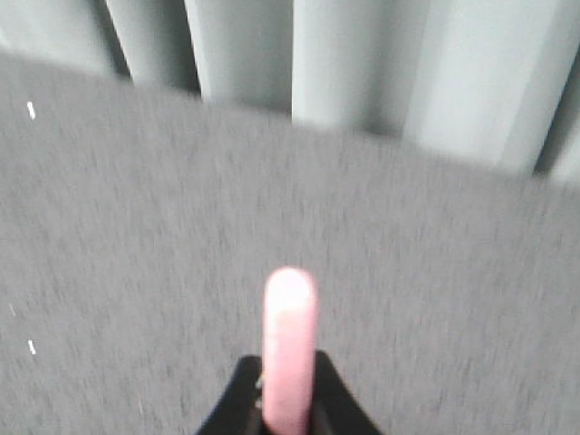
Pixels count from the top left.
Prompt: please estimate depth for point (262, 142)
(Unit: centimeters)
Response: 47.6 centimeters

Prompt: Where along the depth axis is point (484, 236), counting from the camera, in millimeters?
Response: 413 millimeters

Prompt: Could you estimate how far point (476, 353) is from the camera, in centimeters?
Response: 35.9 centimeters

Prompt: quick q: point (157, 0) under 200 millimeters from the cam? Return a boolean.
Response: false

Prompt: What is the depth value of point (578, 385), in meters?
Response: 0.346 meters

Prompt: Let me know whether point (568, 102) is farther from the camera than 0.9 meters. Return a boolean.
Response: false

